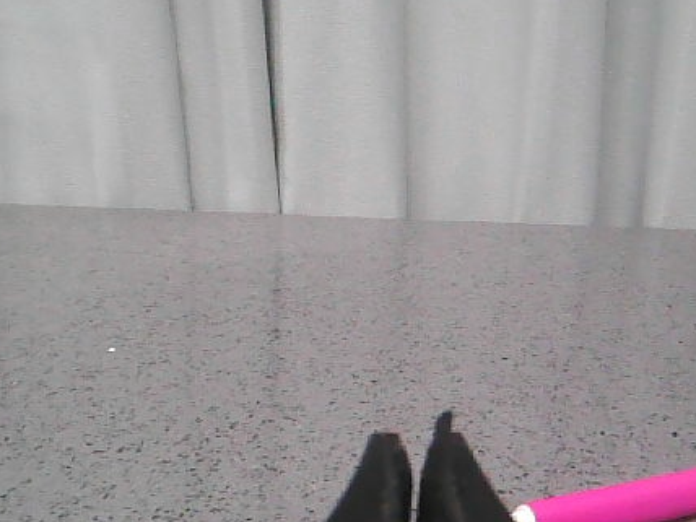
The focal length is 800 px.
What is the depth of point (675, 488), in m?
0.287
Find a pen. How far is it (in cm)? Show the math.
Pixel: (661, 498)
Opposite edges: (665, 474), (675, 521)
Apparent size = sqrt((675 - 665)^2 + (521 - 474)^2) = 48 px
Real size: about 1.6 cm
Distance from the camera = focal length * real size / apparent size = 800 * 1.6 / 48 = 26.7 cm
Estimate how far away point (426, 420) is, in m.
0.350
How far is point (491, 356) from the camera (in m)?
0.415
